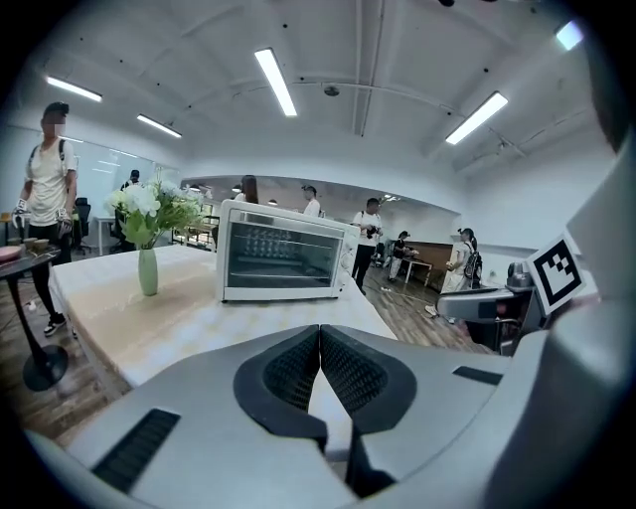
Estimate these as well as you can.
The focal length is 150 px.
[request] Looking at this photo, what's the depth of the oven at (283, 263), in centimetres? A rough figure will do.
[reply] Around 43 centimetres.
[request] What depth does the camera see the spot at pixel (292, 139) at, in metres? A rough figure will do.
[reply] Its depth is about 3.27 metres.
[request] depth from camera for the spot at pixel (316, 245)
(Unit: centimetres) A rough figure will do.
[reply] The depth is 46 centimetres.
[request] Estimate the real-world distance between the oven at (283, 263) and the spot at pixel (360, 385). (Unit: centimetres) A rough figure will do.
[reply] 39 centimetres or so.
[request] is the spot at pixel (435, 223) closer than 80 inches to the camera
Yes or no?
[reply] No
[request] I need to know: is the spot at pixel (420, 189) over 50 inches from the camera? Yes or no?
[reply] Yes
